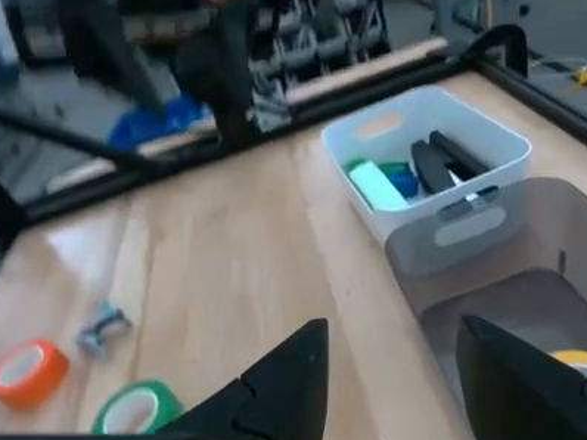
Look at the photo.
How far is the green tape roll @ <142, 406> from the fingertips, broken down into sideways, up-down and forward-back? In inches, please.
=> 6.7 in left, 7.4 in down and 8.2 in forward, gripper frame.
